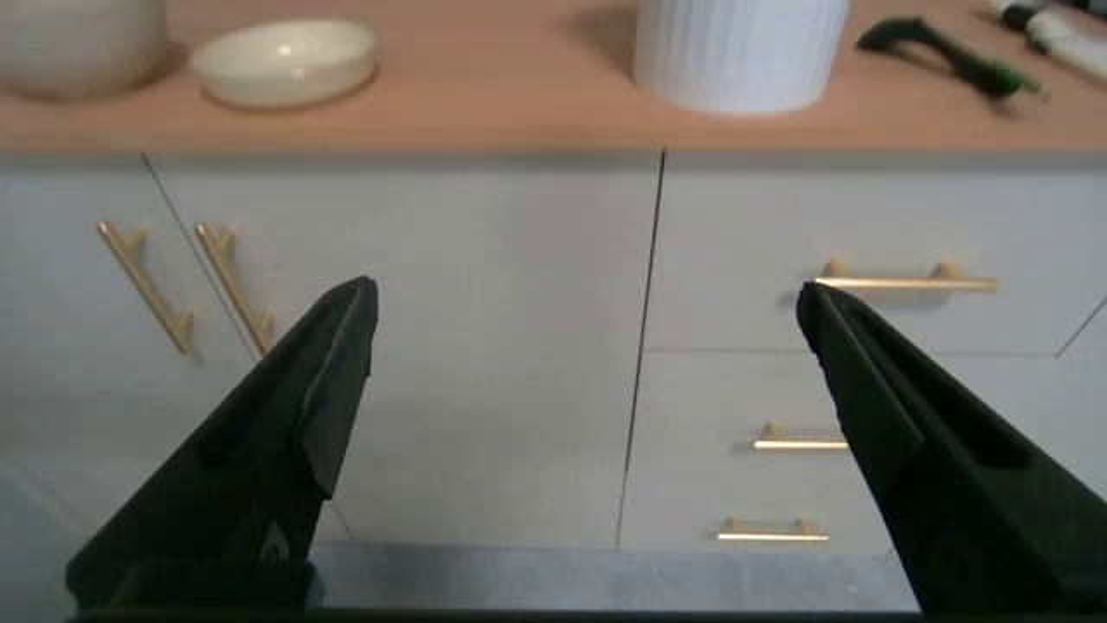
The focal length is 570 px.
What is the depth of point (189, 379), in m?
0.581
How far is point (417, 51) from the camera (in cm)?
45.9
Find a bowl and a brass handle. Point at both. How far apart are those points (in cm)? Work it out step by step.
Bowl: pixel (294, 51), depth ≈ 44.9 cm
Brass handle: pixel (125, 248), depth ≈ 44.7 cm
Offset across the image ≈ 20.8 cm
Depth offset = 44.9 − 44.7 = 0.2 cm
Straight-line distance = √(offset across the image² + depth offset²) = √(20.8² + 0.2²) = 20.8 cm
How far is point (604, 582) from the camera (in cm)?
90.0
